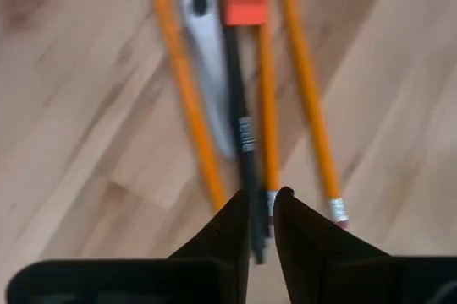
**to point at the scissor blade at [204, 51] how must the gripper move in left right and up down
A rough figure will do. Say it as you would aloud.**
One inch left and two inches up

**How far am I from the dark pen at [244, 127], measured at the fingertips? A rough figure will do. Say it as you would aloud.**
Two inches

**How far is the scissor blade at [204, 51] beyond where the jaws currently end, along the gripper axis? A rough figure will do. Say it as you would aloud.**
Two inches

